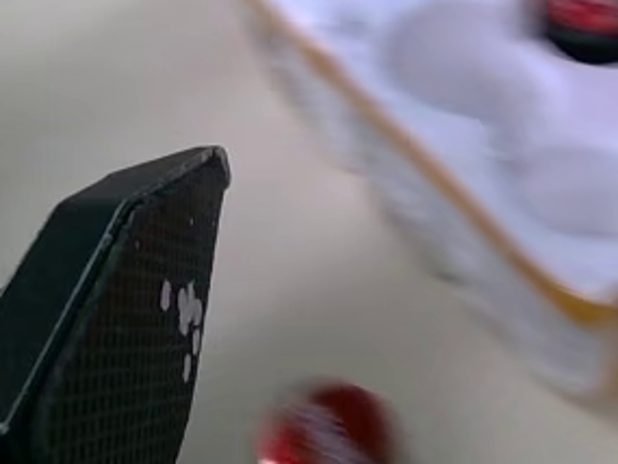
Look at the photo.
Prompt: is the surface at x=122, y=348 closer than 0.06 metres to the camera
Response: No

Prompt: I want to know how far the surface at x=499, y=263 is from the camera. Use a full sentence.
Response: The surface at x=499, y=263 sits 0.292 metres from the camera.

